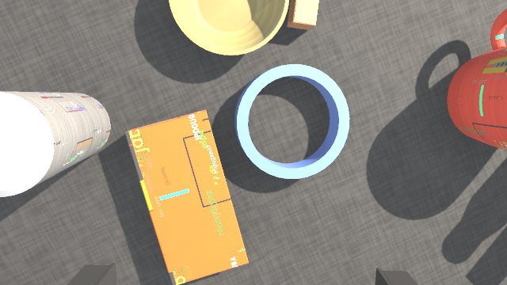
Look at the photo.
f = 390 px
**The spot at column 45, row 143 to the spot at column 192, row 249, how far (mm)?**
159

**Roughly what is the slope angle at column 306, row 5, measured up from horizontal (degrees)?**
0

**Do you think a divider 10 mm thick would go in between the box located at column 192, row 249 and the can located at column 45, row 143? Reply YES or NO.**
YES

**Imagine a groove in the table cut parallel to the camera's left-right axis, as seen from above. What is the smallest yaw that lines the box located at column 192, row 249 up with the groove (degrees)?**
75

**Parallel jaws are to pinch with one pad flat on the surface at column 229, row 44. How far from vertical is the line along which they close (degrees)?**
51

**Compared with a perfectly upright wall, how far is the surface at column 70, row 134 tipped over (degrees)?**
0

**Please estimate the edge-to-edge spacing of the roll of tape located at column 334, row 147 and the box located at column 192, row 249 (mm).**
19

